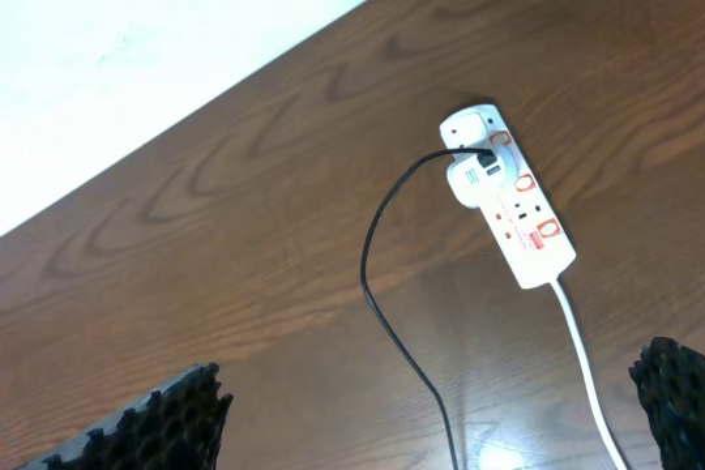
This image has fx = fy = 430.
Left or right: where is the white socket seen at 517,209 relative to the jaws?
right
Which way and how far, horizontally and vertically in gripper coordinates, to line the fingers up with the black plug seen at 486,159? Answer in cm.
7.0 to the right, 3.8 down
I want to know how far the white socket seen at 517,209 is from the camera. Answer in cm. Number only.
44.2
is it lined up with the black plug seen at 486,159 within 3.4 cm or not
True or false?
false
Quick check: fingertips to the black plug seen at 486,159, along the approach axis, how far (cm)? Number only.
34.3
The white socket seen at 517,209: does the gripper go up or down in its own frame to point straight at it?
down
